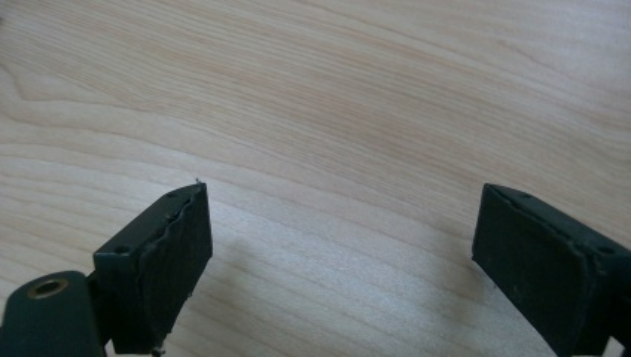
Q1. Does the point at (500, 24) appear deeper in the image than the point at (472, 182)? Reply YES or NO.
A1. YES

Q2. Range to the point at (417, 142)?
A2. around 12.7 cm

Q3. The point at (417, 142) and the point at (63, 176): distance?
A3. around 13.9 cm

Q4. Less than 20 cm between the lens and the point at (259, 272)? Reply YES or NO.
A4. YES

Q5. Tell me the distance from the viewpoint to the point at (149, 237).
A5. around 6.5 cm

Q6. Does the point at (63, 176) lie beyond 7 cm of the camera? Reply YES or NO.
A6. YES

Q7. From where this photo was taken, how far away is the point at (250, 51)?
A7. around 15.1 cm

